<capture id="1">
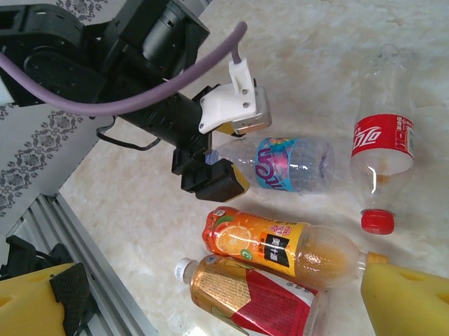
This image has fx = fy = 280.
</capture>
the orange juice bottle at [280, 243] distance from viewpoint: 29.6 centimetres.
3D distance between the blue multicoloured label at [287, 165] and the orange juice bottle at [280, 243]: 9.1 centimetres.
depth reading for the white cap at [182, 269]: 35.2 centimetres.
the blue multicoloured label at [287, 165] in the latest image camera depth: 33.0 centimetres.
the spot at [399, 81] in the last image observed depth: 34.7 centimetres.
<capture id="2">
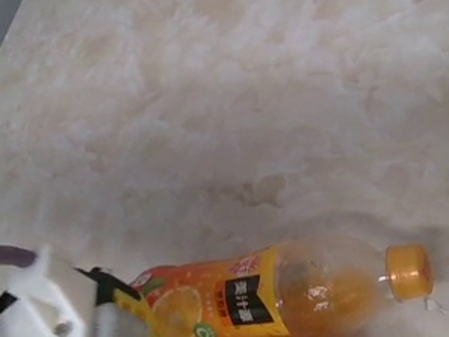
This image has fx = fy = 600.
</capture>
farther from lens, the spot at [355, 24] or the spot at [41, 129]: The spot at [41, 129].
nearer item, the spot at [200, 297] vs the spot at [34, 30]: The spot at [200, 297].
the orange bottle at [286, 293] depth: 33.9 centimetres.
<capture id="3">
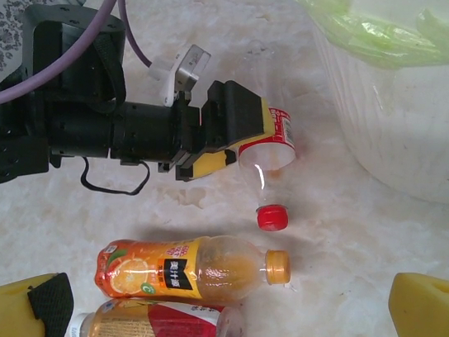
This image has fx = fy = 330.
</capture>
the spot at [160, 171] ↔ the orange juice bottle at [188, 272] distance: 11.1 centimetres.
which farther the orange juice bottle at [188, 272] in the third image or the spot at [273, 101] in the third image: The spot at [273, 101] in the third image.
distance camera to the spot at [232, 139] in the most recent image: 27.7 centimetres.
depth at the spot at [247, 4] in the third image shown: 53.9 centimetres.
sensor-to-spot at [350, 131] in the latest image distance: 30.1 centimetres.
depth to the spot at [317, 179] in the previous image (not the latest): 43.1 centimetres.
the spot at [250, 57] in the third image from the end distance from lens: 57.0 centimetres.
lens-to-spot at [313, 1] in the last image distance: 15.9 centimetres.
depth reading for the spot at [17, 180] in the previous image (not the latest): 66.9 centimetres.
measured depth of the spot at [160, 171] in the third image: 35.2 centimetres.
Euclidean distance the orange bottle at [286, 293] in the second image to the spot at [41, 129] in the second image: 43.6 centimetres.
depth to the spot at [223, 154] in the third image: 40.3 centimetres.
